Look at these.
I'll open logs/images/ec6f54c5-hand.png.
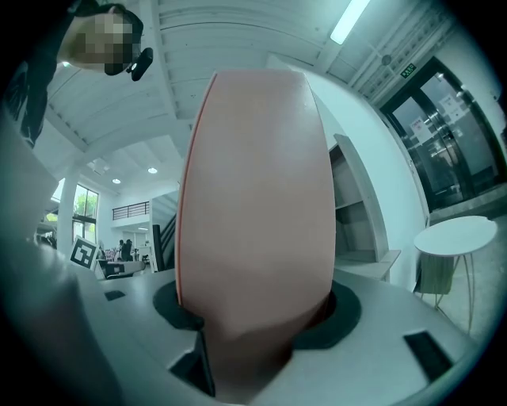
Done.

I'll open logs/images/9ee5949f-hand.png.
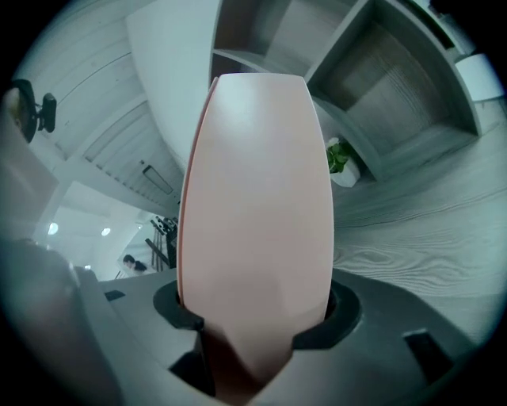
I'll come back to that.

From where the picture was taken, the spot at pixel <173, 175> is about 2.77 m away.
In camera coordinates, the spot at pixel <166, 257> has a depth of 3.69 m.
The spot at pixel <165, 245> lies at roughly 4.36 m from the camera.
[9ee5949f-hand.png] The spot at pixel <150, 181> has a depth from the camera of 2.16 m.
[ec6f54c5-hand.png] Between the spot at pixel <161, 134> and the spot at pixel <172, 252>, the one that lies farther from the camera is the spot at pixel <172, 252>.
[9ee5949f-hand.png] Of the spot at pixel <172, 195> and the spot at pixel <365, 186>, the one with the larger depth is the spot at pixel <172, 195>.
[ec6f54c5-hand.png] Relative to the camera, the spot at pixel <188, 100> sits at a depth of 1.27 m.
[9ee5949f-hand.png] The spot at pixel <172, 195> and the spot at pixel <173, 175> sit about 0.86 m from each other.
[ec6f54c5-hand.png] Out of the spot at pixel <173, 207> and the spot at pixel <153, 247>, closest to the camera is the spot at pixel <153, 247>.
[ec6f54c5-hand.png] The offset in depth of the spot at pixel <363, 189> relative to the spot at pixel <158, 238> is -2.17 m.
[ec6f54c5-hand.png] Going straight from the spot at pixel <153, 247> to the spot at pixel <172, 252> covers 0.81 m.
